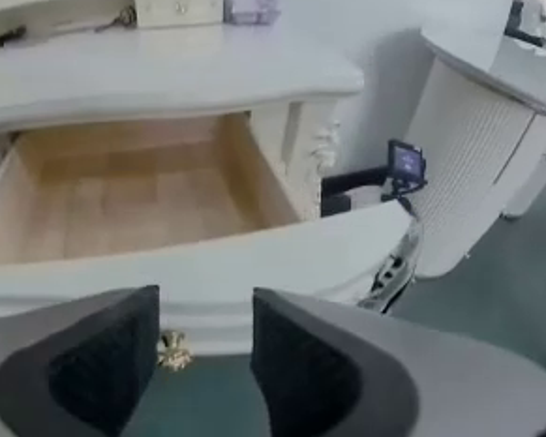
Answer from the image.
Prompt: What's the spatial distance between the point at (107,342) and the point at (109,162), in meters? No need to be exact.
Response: 0.38 meters

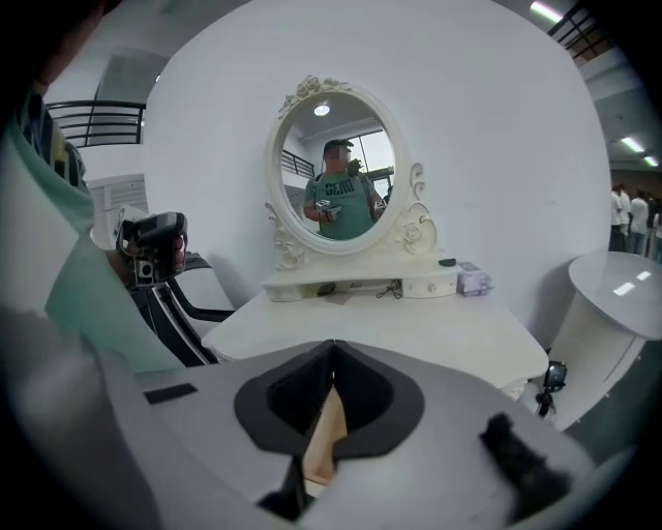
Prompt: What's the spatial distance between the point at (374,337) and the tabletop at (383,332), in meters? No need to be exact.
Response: 0.03 meters

